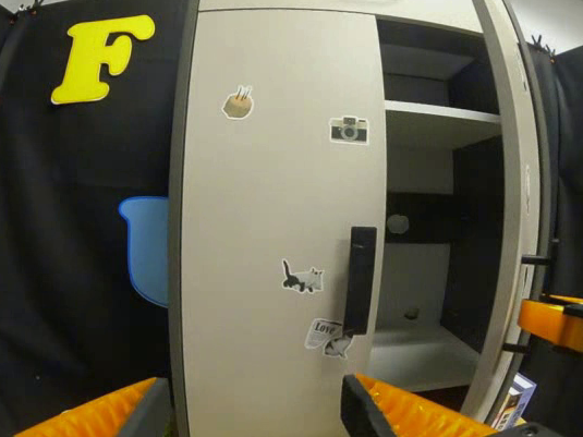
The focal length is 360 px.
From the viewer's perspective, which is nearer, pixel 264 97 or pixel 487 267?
pixel 264 97

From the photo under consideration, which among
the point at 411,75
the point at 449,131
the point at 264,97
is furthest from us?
the point at 411,75

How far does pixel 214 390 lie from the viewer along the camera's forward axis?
0.44m

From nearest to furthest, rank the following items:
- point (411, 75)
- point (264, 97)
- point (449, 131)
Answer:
1. point (264, 97)
2. point (449, 131)
3. point (411, 75)

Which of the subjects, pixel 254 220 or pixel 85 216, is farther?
pixel 85 216

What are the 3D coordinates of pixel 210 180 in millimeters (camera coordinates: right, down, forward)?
(-99, -54, 418)

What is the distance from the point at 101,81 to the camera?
0.76 m

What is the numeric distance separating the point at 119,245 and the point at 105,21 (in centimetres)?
74.1

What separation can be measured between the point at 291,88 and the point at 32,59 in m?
0.89

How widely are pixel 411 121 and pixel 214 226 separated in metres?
0.36

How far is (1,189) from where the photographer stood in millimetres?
730

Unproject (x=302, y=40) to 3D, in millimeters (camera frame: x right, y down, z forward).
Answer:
(22, -272, 417)

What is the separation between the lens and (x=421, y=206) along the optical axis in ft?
2.41

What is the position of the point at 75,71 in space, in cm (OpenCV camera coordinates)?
(-58.1, -46.8, 74.7)

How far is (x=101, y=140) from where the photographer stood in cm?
77.1

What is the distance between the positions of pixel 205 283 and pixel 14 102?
885 millimetres

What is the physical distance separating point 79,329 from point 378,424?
0.95 m

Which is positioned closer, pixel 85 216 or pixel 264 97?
pixel 264 97

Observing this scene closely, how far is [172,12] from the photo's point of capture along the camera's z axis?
77.5 cm

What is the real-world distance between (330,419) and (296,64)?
0.57m

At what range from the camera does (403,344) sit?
635mm

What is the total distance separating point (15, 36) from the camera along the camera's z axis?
0.69 meters

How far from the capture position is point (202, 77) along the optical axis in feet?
1.35
